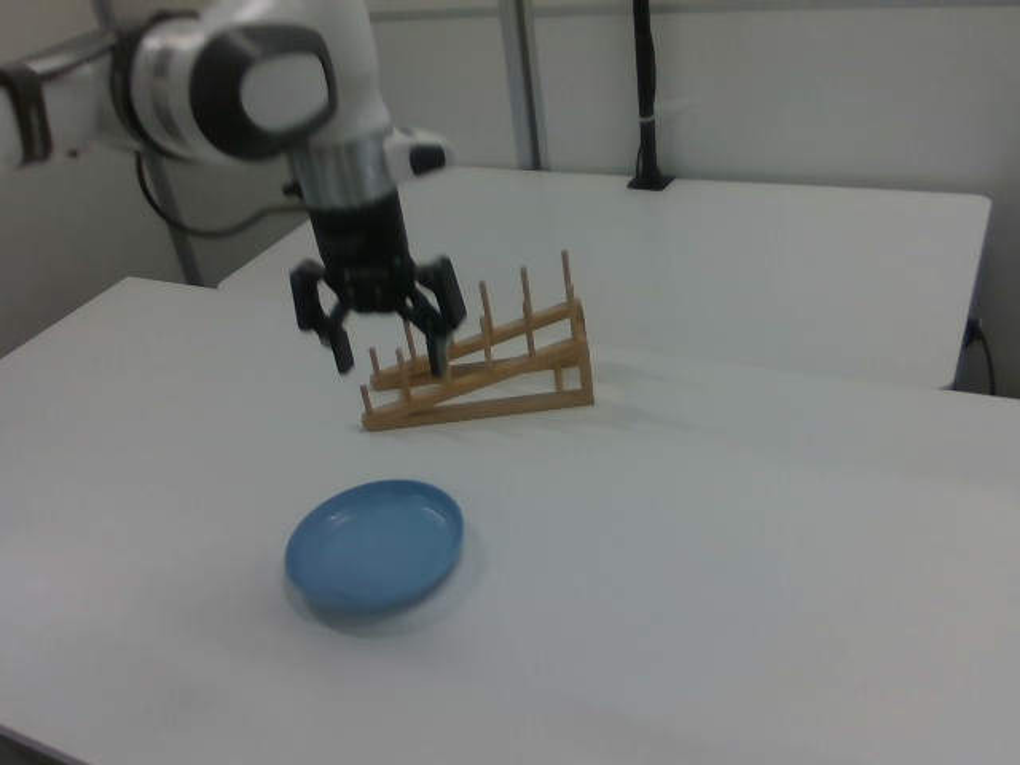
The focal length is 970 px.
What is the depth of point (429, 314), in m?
0.840
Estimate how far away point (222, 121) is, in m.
0.644
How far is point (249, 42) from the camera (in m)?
0.645
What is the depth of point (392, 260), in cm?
80.4
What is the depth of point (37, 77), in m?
0.657
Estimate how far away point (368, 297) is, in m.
0.826
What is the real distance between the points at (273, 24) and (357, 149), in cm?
10.9
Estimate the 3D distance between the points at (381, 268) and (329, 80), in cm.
16.9
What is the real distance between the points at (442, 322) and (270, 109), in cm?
23.5
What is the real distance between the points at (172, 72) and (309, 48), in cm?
9.4
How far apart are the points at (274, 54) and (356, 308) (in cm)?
24.4
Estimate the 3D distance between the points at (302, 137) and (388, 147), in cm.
8.0
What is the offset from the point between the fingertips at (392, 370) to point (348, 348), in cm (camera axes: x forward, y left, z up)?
0.9, 4.2, 2.0
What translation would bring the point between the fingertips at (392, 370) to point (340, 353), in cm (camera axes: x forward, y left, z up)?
-0.5, 4.7, 1.6
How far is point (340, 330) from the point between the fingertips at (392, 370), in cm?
5.9
